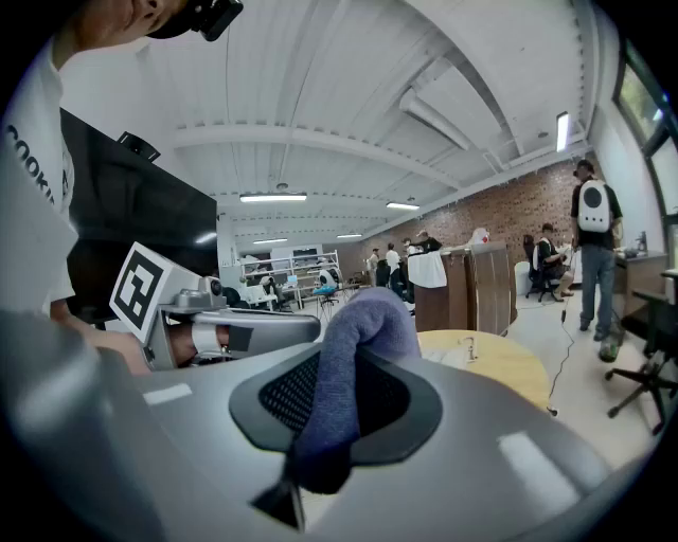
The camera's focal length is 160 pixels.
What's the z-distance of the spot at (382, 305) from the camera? approx. 3.9 inches
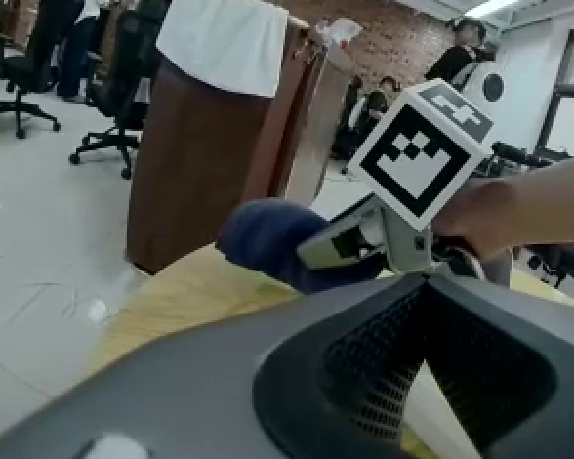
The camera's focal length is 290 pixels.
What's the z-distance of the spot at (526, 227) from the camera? approx. 6.0 inches
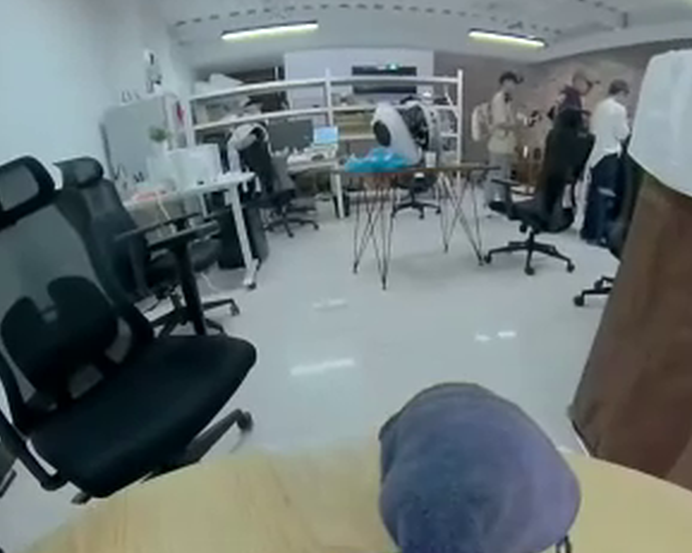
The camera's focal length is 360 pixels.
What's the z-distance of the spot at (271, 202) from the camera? approx. 156.6 inches
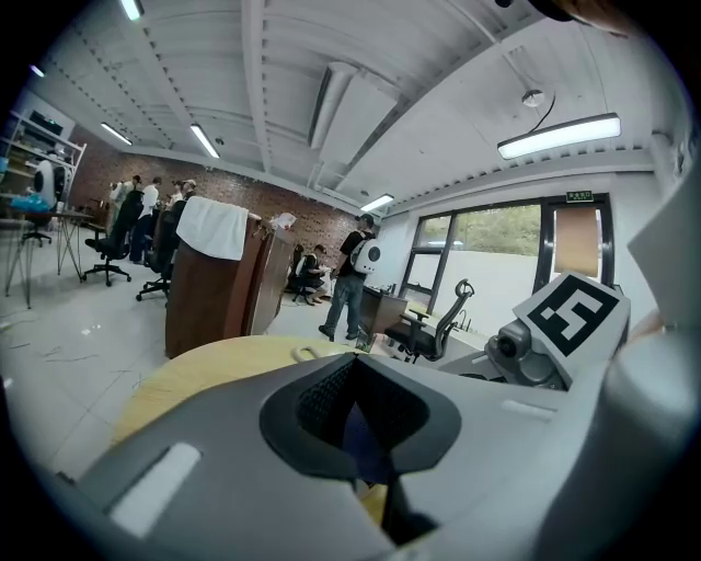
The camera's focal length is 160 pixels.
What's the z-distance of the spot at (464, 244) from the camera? approx. 100.8 inches
